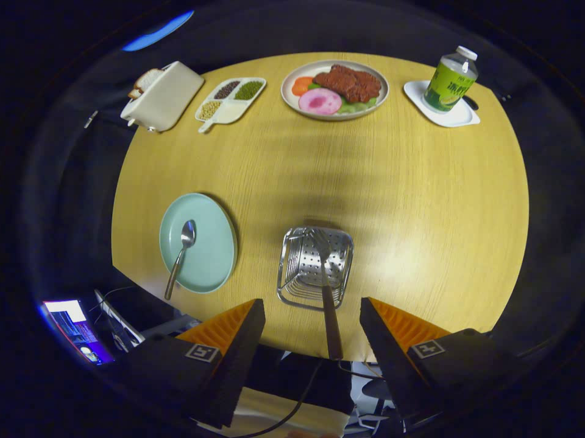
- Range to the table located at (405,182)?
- I'd estimate 10 in.
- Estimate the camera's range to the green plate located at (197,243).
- Maybe 14 in.
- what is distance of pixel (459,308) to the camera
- Maybe 9 in.
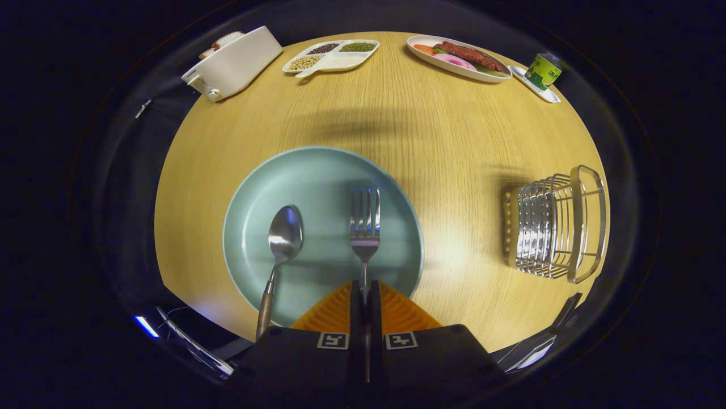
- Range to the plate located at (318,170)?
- I'd estimate 7 in.
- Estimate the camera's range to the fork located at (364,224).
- Maybe 6 in.
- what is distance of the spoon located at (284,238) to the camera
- Maybe 7 in.
